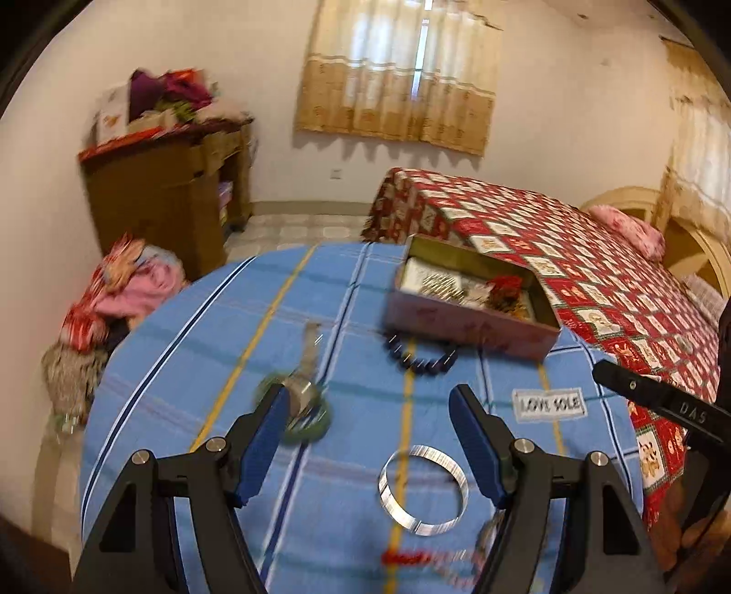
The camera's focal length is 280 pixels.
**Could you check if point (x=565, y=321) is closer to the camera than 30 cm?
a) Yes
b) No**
b) No

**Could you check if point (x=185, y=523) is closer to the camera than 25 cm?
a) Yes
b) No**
a) Yes

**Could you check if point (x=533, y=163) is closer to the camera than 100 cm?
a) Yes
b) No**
b) No

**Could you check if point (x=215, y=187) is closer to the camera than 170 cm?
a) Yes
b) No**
a) Yes

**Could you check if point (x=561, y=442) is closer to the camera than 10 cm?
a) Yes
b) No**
b) No

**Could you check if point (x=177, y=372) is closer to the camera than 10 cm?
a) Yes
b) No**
b) No

